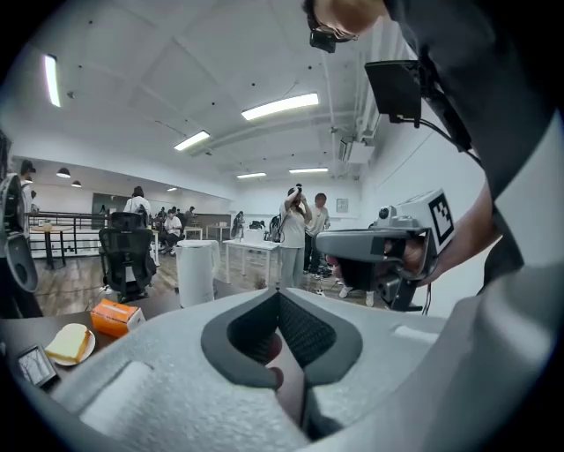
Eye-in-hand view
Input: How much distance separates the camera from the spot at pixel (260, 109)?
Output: roughly 1.68 meters
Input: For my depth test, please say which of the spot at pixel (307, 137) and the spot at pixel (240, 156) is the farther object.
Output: the spot at pixel (240, 156)
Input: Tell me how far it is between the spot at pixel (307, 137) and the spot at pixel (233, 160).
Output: roughly 2.85 meters
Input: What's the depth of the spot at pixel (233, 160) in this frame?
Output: roughly 4.61 meters
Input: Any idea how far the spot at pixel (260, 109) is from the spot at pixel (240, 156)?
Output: roughly 3.01 meters
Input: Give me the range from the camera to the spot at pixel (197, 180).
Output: roughly 4.35 meters
